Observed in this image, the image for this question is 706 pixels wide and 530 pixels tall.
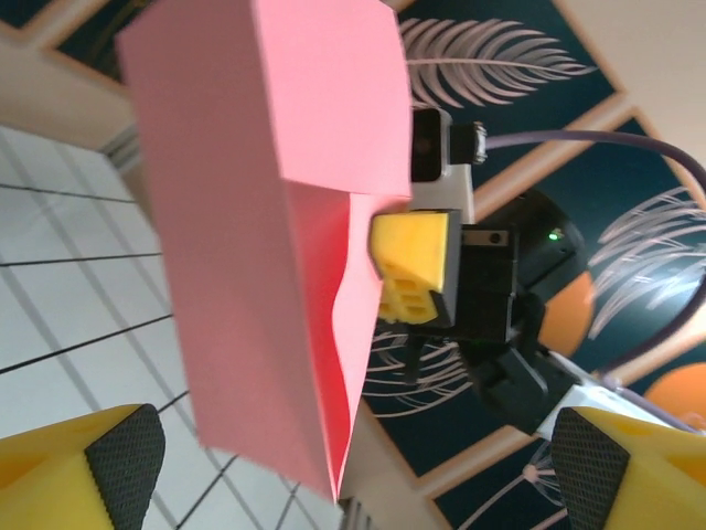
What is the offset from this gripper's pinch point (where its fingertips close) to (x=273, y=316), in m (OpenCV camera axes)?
(-0.027, -0.018, 0.049)

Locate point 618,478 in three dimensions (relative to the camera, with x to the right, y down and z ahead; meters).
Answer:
(0.044, 0.035, 0.072)

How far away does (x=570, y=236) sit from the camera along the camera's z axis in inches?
11.28

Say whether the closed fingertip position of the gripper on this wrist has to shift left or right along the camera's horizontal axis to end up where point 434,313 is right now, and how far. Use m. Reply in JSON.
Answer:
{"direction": "right", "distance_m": 0.037}

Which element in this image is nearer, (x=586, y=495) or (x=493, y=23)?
(x=586, y=495)

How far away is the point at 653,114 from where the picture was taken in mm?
657

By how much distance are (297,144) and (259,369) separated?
0.076 meters

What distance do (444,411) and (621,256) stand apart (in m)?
0.376

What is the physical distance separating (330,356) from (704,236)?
752 millimetres

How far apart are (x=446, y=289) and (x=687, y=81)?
71.4cm

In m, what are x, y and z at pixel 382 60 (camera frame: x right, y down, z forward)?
(0.013, -0.086, 0.180)

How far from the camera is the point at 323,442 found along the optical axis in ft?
0.479

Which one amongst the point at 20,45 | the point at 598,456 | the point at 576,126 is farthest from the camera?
the point at 576,126

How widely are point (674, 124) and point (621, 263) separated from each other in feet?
0.728

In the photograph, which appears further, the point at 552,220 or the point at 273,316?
the point at 552,220

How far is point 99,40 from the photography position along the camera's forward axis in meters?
0.544

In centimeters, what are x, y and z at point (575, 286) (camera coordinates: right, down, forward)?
(35.5, 3.0, 68.6)

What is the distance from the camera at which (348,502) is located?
2.412ft

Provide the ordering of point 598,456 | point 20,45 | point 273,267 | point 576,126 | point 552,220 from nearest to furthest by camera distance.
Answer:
point 598,456 < point 273,267 < point 552,220 < point 20,45 < point 576,126

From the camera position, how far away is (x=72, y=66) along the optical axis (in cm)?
55.0

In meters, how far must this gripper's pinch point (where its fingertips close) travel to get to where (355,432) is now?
0.705

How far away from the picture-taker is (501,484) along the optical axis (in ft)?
2.392

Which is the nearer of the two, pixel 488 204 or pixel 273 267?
pixel 273 267

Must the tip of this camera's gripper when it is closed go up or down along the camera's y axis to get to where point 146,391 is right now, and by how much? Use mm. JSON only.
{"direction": "down", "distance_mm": 102}

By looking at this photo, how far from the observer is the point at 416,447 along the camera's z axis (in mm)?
744

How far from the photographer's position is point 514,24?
0.676 meters

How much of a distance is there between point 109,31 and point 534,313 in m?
0.592
